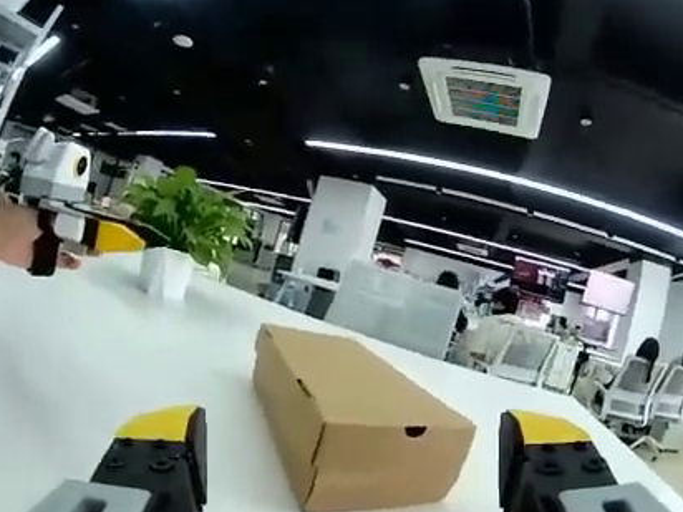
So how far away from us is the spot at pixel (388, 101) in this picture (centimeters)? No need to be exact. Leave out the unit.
318
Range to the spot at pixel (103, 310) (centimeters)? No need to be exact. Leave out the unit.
52
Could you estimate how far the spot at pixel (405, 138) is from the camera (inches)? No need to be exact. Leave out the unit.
149
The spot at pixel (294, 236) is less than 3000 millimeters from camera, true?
No.
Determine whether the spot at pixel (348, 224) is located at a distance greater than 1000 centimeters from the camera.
No.
